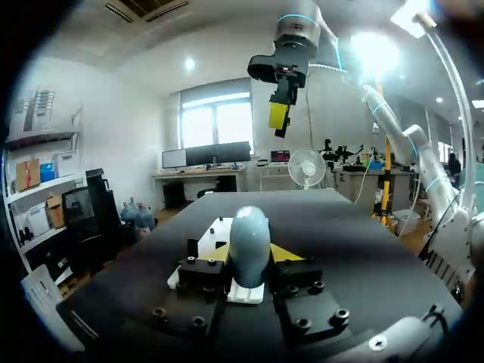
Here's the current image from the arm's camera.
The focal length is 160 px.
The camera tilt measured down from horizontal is 10°.
